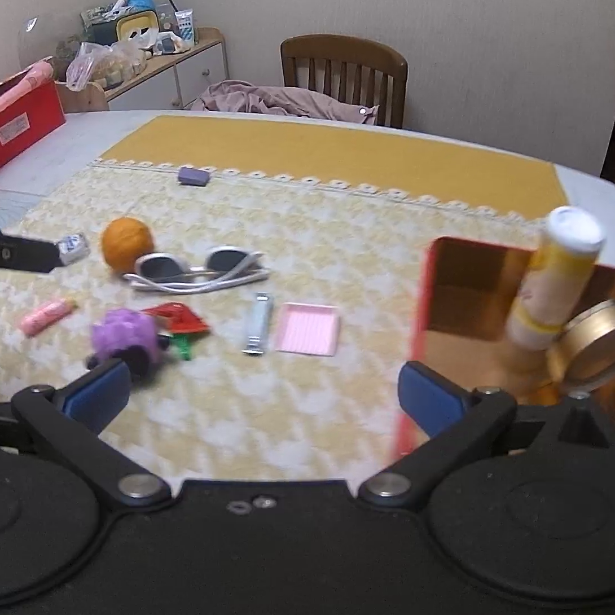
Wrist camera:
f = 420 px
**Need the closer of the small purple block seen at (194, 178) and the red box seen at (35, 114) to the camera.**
The small purple block is closest.

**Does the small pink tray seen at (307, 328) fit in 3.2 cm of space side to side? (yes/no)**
No

